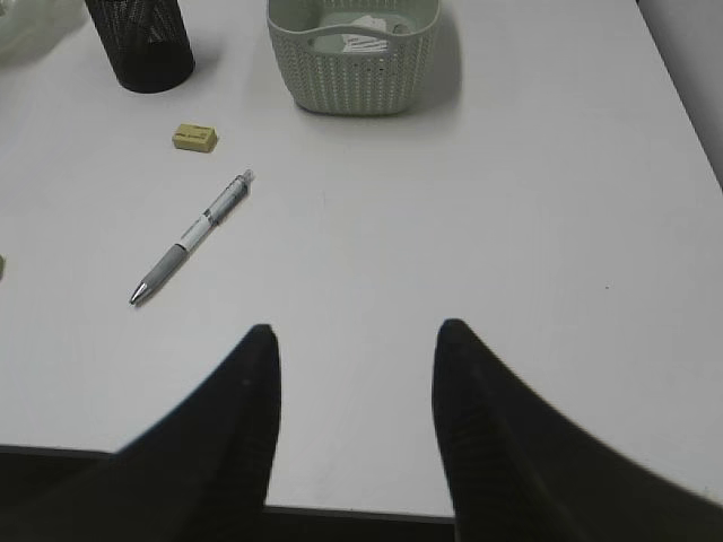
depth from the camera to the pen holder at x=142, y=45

51.1cm

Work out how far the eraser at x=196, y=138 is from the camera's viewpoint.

48.9cm

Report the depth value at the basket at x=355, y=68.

47.1cm

